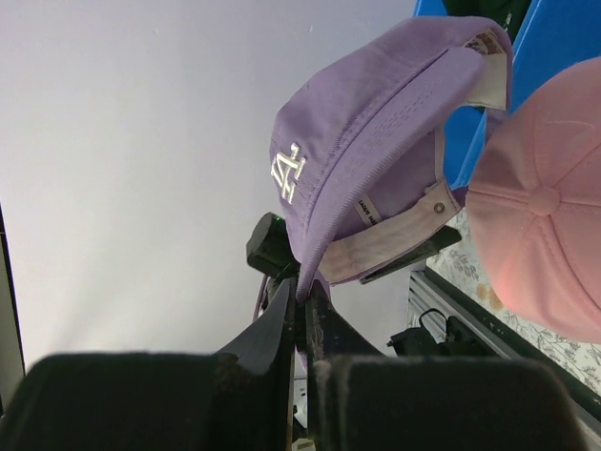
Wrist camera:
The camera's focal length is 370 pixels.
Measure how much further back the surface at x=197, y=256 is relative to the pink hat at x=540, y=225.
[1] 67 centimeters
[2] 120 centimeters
[1] 67 centimeters

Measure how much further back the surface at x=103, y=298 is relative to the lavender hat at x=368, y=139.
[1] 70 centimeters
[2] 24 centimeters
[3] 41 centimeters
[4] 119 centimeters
[1] 70 centimeters

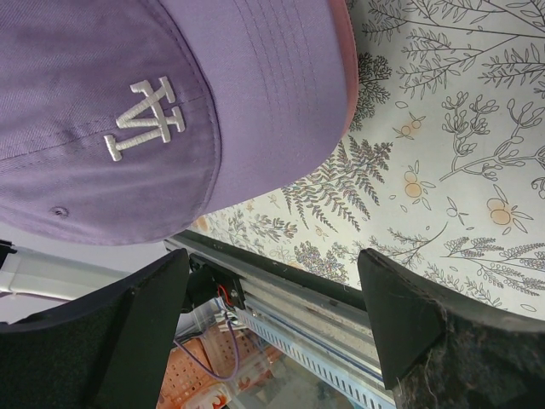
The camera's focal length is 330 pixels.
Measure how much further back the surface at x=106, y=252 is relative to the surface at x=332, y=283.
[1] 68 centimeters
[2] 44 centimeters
[2] 44 centimeters

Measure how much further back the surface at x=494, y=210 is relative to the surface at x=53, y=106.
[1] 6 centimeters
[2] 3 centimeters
[1] 6 centimeters

